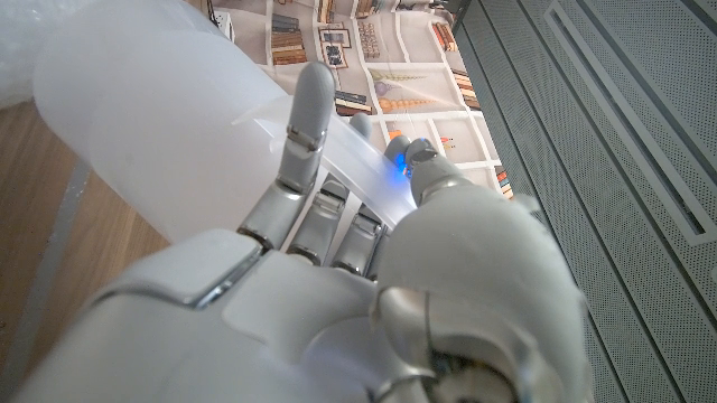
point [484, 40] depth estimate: 1.837 metres
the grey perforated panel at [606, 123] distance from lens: 1.103 metres
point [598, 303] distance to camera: 1.155 metres
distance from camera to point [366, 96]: 0.781 metres
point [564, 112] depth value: 1.282 metres
